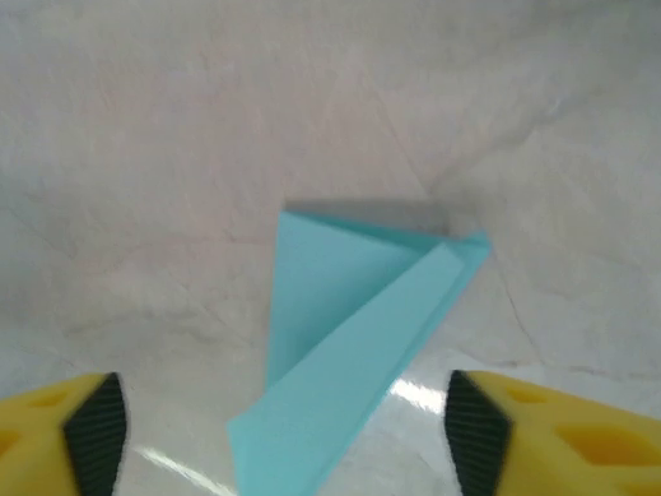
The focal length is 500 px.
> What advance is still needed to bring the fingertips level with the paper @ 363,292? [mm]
103 mm.
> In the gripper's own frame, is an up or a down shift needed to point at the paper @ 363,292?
Down.
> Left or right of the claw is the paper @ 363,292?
Right.
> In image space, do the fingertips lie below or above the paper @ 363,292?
Below.
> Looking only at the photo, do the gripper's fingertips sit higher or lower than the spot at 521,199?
Lower.
